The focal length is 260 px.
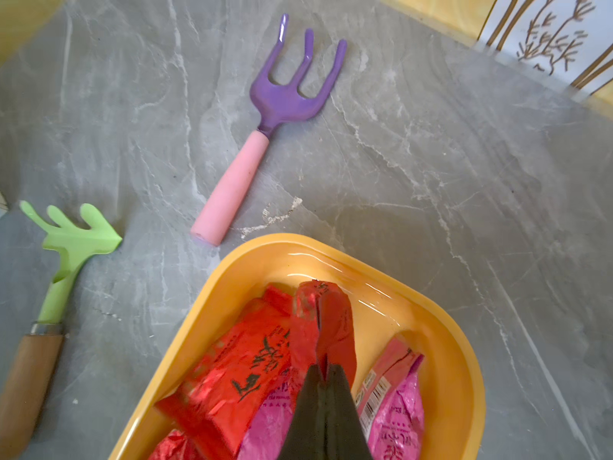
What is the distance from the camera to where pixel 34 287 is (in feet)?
0.803

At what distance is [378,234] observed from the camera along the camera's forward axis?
219 mm

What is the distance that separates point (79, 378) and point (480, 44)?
18.42 inches

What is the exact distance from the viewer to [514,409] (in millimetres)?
178

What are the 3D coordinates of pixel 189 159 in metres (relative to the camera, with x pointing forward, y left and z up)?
(0.258, 0.113, 0.064)

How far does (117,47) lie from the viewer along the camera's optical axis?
0.304 meters

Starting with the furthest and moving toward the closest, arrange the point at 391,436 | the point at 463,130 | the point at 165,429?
the point at 463,130 → the point at 165,429 → the point at 391,436

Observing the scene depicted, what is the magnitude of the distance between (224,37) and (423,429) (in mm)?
371

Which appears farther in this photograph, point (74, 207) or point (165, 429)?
point (74, 207)

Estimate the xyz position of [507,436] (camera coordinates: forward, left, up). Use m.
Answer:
(0.174, -0.142, -0.136)

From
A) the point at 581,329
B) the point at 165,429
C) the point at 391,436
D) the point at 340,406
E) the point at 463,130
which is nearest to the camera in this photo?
the point at 340,406

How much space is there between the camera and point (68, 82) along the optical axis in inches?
11.77

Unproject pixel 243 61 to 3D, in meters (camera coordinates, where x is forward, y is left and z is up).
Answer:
(0.279, 0.066, 0.167)

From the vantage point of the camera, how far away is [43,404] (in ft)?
0.716

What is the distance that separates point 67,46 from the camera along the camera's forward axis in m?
0.312

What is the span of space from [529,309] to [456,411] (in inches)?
4.51

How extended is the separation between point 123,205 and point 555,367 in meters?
0.382

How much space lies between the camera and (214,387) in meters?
0.153

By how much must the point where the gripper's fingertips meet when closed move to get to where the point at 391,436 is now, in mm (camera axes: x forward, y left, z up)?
(42, -40, -53)

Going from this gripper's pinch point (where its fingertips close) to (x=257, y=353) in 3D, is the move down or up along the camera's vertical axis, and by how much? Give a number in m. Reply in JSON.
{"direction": "down", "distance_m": 0.019}

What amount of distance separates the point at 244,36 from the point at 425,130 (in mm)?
217

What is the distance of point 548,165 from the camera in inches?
8.56

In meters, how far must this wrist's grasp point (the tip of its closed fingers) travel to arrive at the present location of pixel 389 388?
0.071

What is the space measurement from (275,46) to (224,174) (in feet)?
0.481

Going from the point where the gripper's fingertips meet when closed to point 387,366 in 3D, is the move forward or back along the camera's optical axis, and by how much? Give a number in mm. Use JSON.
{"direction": "forward", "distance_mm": 65}

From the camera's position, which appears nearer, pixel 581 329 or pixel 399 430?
pixel 399 430

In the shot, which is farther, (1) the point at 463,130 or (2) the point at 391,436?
(1) the point at 463,130
